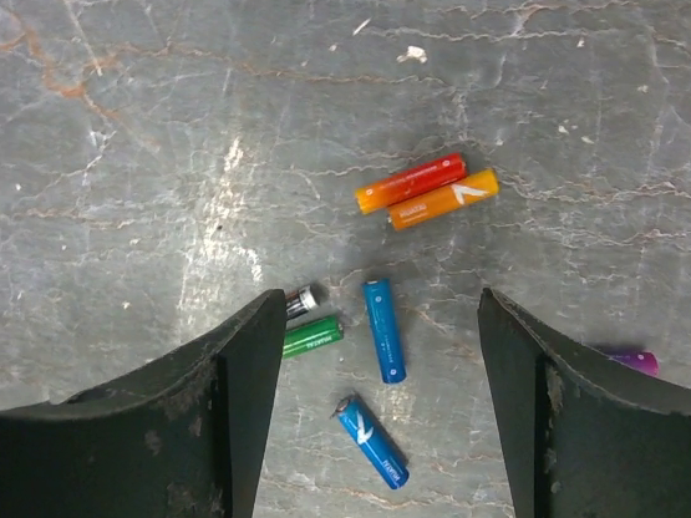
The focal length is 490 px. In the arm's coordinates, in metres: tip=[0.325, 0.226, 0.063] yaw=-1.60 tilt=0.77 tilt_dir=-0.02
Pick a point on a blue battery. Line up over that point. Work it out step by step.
Blue battery: at (357, 421)
Where the gripper would land: (381, 274)
Gap right in the picture: about -0.010 m
Gap up in the picture: about -0.061 m
Picture right, in the arm's axes = (cos(yaw), sin(yaw)) = (cos(-1.60), sin(-1.60)) = (-0.029, -1.000)
Picture up, in the arm's axes = (-sin(yaw), cos(yaw)) = (1.000, -0.029)
Move = gap right * picture right + gap up * picture up = -0.010 * (-0.029, -1.000) + (-0.061) * (1.000, -0.029) = (-0.061, 0.012) m
Goal = tip + move = (0.325, 0.226) + (-0.061, 0.012) = (0.264, 0.238) m
Distance to move = sqrt((-0.061)^2 + 0.012^2) = 0.062 m
Already lined up (within 0.02 m)? 0.062 >= 0.02, so no
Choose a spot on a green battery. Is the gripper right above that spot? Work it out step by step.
Green battery: at (321, 333)
Where the gripper would land: (381, 274)
Gap right in the picture: about -0.024 m
Gap up in the picture: about -0.023 m
Picture right, in the arm's axes = (cos(yaw), sin(yaw)) = (cos(-1.60), sin(-1.60)) = (-0.029, -1.000)
Picture up, in the arm's axes = (-sin(yaw), cos(yaw)) = (1.000, -0.029)
Move = gap right * picture right + gap up * picture up = -0.024 * (-0.029, -1.000) + (-0.023) * (1.000, -0.029) = (-0.022, 0.025) m
Goal = tip + move = (0.325, 0.226) + (-0.022, 0.025) = (0.303, 0.251) m
Distance to move = sqrt((-0.022)^2 + 0.025^2) = 0.033 m
Lined up (within 0.02 m)? 0.033 >= 0.02, so no
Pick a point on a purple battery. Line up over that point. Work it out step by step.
Purple battery: at (640, 357)
Where the gripper would land: (381, 274)
Gap right in the picture: about 0.105 m
Gap up in the picture: about -0.036 m
Picture right, in the arm's axes = (cos(yaw), sin(yaw)) = (cos(-1.60), sin(-1.60)) = (-0.029, -1.000)
Picture up, in the arm's axes = (-sin(yaw), cos(yaw)) = (1.000, -0.029)
Move = gap right * picture right + gap up * picture up = 0.105 * (-0.029, -1.000) + (-0.036) * (1.000, -0.029) = (-0.039, -0.104) m
Goal = tip + move = (0.325, 0.226) + (-0.039, -0.104) = (0.286, 0.122) m
Distance to move = sqrt((-0.039)^2 + (-0.104)^2) = 0.111 m
Already lined up (within 0.02 m)? 0.111 >= 0.02, so no
